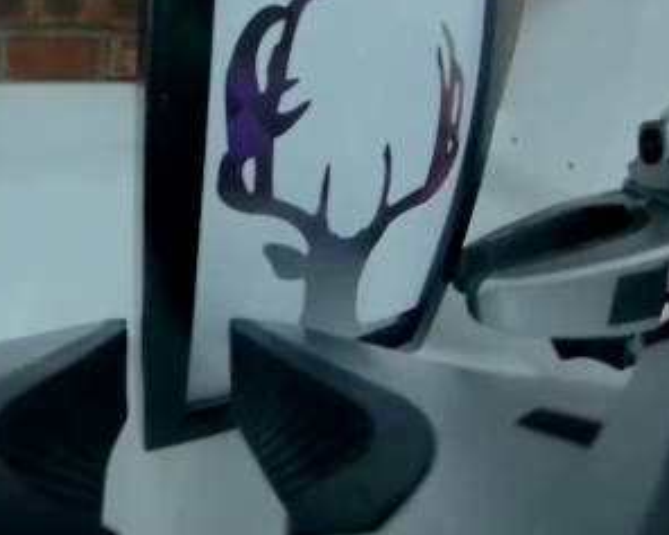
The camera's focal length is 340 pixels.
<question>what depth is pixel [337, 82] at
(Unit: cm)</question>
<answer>Roughly 10.6 cm.</answer>
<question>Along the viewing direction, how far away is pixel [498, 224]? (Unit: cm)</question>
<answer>Roughly 40.5 cm.</answer>
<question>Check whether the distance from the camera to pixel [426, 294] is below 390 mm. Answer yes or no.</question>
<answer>Yes</answer>
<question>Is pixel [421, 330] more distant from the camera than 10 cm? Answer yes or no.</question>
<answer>Yes</answer>
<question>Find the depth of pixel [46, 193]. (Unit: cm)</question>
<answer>I'd estimate 18.4 cm.</answer>
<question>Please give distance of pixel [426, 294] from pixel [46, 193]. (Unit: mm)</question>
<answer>They're about 257 mm apart.</answer>
